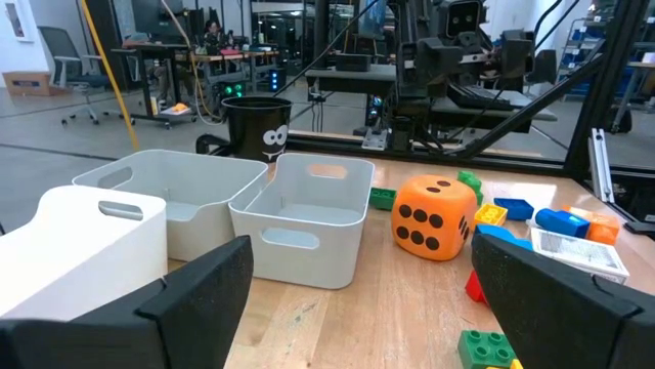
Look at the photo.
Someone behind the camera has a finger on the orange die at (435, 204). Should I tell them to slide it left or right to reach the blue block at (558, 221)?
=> right
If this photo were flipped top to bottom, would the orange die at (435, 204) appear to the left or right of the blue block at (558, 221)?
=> left
